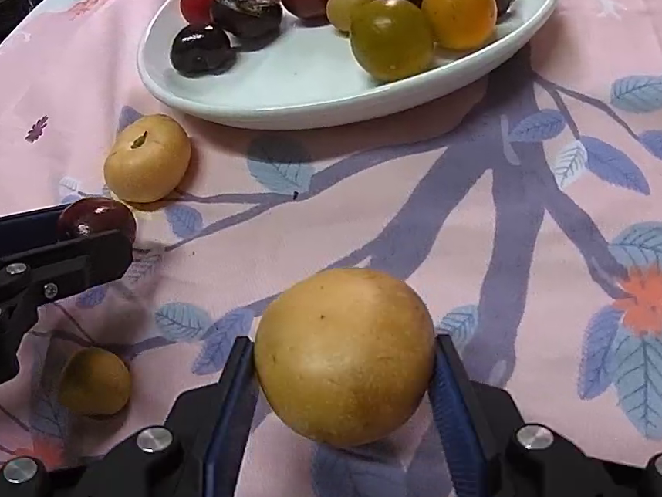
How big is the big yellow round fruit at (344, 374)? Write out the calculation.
Real span ~ 4.3 cm
Edges: (344, 268), (344, 449)
Span in the image = 449 - 268 = 181 px
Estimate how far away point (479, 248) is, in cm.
16.1
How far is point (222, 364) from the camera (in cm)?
15.8
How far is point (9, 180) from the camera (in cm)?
27.5
